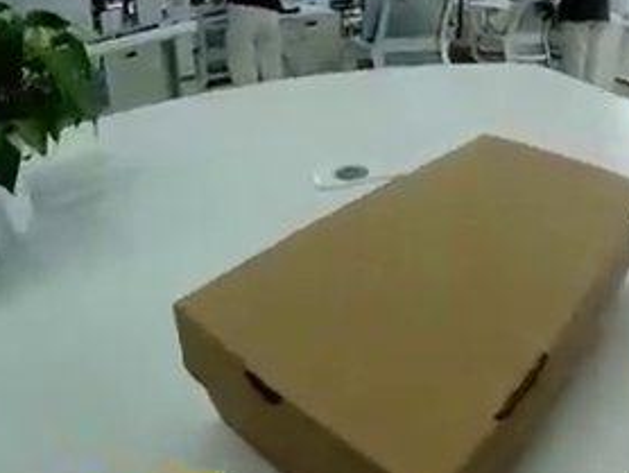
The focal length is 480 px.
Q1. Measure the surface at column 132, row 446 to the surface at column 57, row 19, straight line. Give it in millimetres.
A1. Around 517 mm.

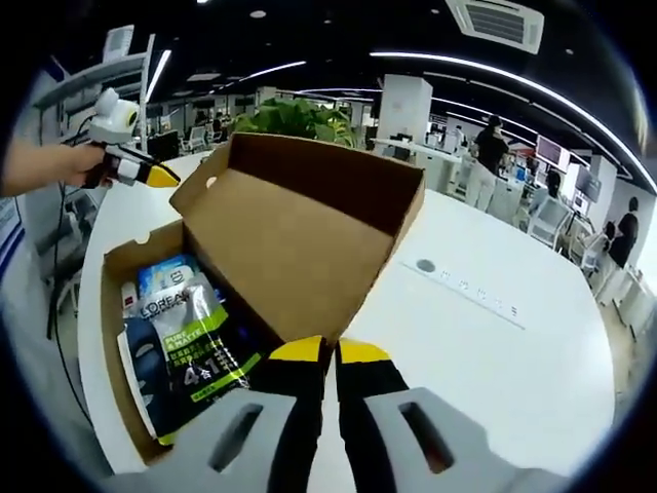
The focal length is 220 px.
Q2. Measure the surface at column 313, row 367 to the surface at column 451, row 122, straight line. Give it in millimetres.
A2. Around 6989 mm.

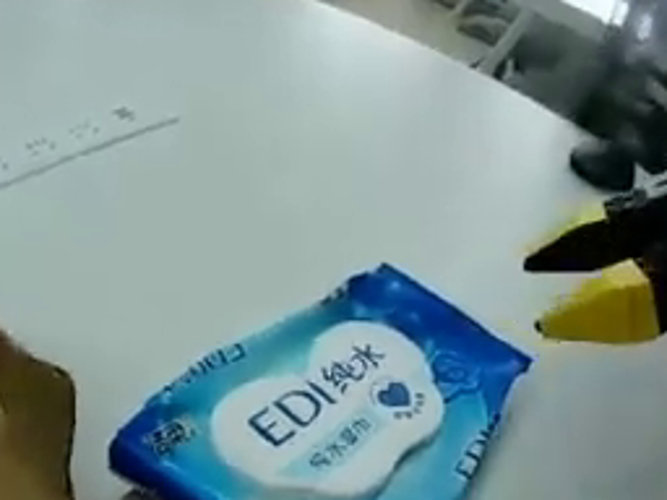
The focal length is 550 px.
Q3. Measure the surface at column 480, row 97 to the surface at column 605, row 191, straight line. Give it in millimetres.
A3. Around 196 mm.

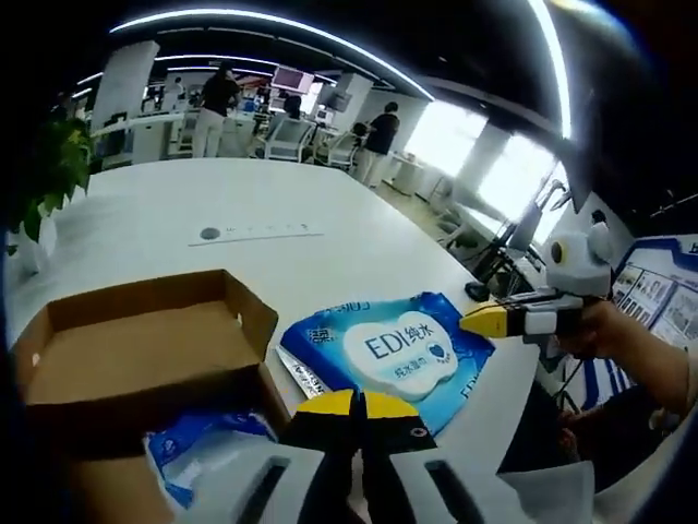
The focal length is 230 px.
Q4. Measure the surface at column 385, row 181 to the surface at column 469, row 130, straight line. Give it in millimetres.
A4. Around 2104 mm.

